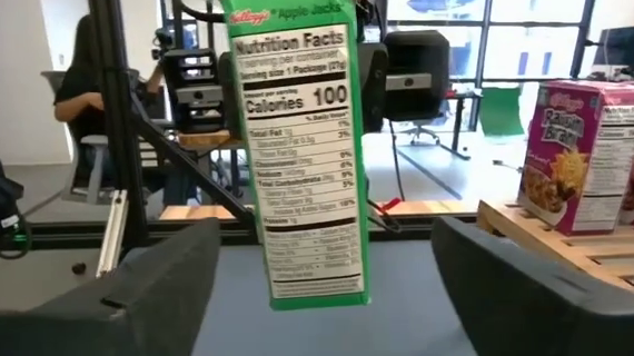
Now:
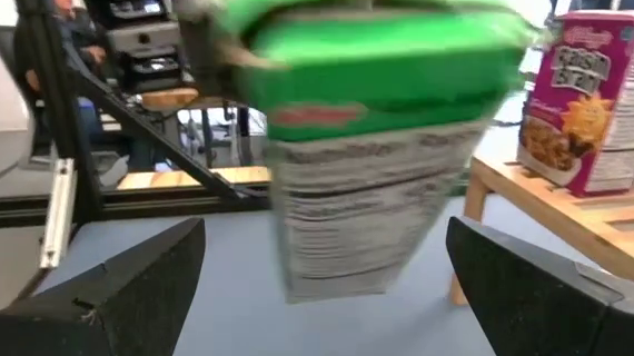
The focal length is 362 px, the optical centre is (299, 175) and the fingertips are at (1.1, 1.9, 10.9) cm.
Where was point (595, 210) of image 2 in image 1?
[579, 247]
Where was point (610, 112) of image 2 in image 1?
[586, 164]
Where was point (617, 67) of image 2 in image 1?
[589, 127]
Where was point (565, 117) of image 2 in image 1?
[553, 167]
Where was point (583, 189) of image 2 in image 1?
[570, 229]
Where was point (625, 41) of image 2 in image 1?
[593, 107]
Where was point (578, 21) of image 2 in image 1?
[559, 89]
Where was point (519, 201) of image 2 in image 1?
[516, 237]
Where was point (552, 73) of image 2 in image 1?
[542, 130]
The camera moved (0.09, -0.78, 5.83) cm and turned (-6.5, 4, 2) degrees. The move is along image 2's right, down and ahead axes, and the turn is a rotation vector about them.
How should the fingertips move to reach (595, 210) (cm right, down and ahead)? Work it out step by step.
In image 1: (579, 247)
Lens distortion: small
With the camera's turn undone = (579, 247) rotated by (6.5, -4, -2) degrees = (539, 194)
Parallax in x = 539 - 595 = -56 px
Pixels from centre = 539 - 299 = 240 px
Depth = (focal length × move right - pixels from centre × move ahead) / parallax = (362 × 0.09 - 240 × 5.83) / (-56) = (32.58 - 1399.2) / (-56) = -1366.62 / (-56) = 24.4 cm
Right of the camera ≈ 20.3 cm
Down from the camera ≈ 2.5 cm
From the fingertips = (right, down, depth) - fingertips = (20.3, 2.5, 24.4) - (1.1, 1.9, 10.9) = (19.2, 0.6, 13.5) cm
Between the fingers? no
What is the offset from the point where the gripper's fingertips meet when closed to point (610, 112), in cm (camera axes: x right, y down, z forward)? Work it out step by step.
In image 1: (586, 164)
Lens distortion: small
With the camera's turn undone = (586, 164) rotated by (6.5, -4, -2) degrees = (549, 115)
Parallax in x = 549 - 610 = -61 px
Pixels from centre = 549 - 299 = 250 px
Depth = (focal length × move right - pixels from centre × move ahead) / parallax = (362 × 0.09 - 250 × 5.83) / (-61) = (32.58 - 1457.5) / (-61) = -1424.92 / (-61) = 23.4 cm
Right of the camera ≈ 20.4 cm
Down from the camera ≈ -4.1 cm
From the fingertips = (right, down, depth) - fingertips = (20.4, -4.1, 23.4) - (1.1, 1.9, 10.9) = (19.3, -6.0, 12.5) cm
Between the fingers? no
